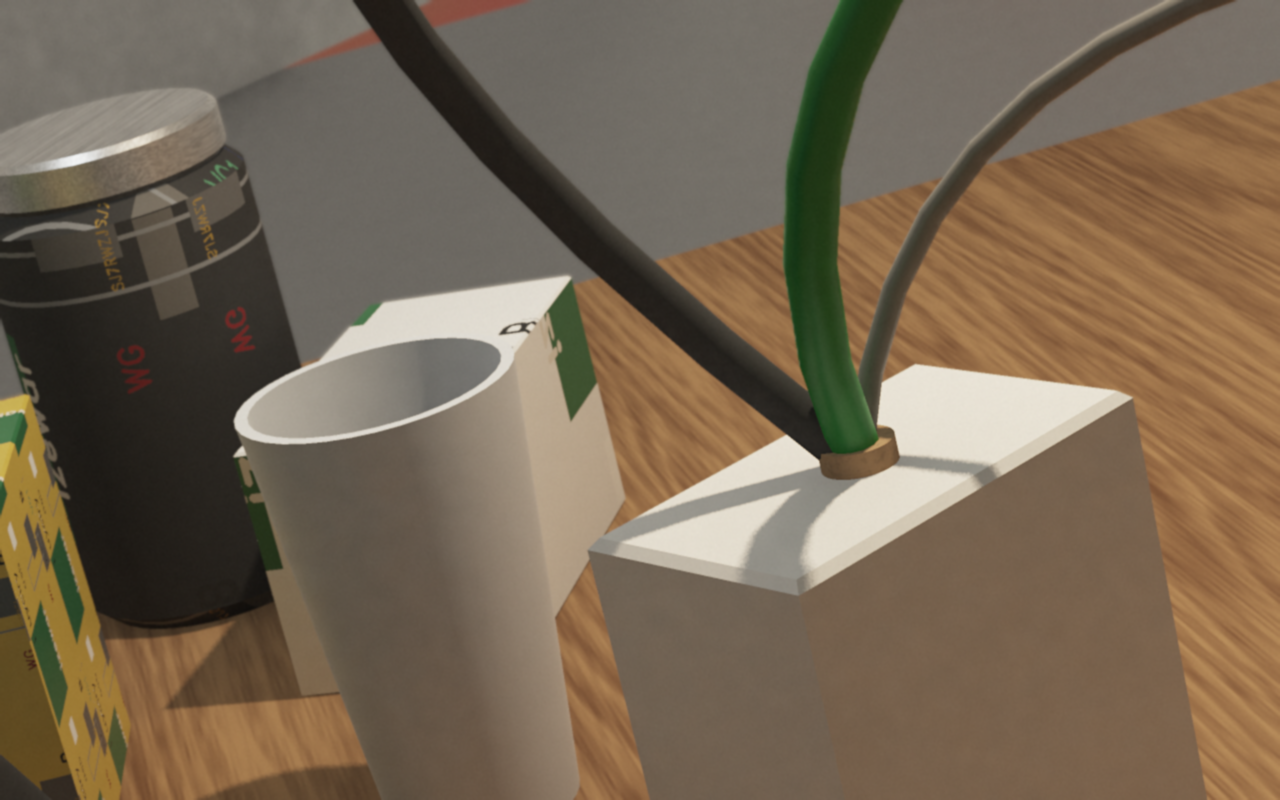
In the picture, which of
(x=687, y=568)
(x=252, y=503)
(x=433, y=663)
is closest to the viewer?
(x=687, y=568)

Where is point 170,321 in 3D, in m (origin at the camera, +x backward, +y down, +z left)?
(-0.876, -0.022, 0.131)

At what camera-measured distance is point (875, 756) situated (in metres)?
0.577

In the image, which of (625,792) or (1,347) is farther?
(1,347)

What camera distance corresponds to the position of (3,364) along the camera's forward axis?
397.6 centimetres

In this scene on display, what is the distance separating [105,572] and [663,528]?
34.7 centimetres

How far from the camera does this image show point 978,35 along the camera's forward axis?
4.446m

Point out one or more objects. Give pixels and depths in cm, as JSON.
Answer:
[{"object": "cup", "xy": [422, 562], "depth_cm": 70.3}]

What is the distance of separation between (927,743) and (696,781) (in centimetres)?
4.9

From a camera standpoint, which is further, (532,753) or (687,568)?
(532,753)

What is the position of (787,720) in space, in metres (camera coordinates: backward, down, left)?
(-0.577, 0.059, -0.027)

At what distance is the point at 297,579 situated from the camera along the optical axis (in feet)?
2.373

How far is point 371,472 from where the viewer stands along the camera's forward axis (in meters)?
0.693

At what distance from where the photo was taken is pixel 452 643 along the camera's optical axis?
28.03 inches

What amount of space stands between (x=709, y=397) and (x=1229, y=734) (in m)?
0.324

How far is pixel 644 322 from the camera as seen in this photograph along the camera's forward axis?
3.563 feet

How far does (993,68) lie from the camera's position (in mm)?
4252

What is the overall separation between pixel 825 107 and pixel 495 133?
6.3 centimetres
